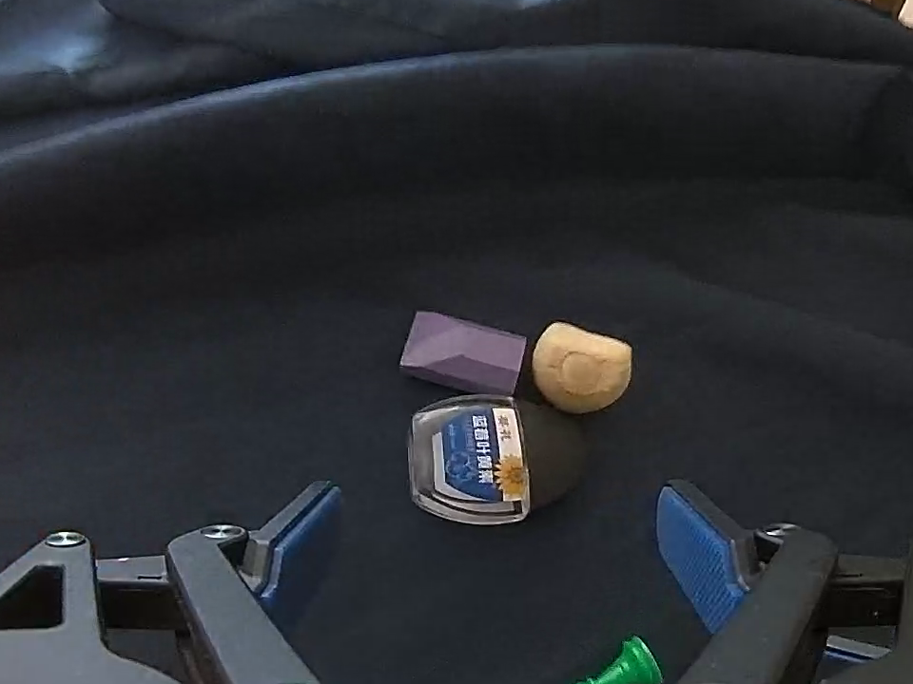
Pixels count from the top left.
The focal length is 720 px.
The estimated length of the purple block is 38 millimeters.
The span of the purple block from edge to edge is 23 millimeters.
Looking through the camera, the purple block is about 224 millimeters away.
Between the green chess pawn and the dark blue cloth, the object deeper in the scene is the dark blue cloth.
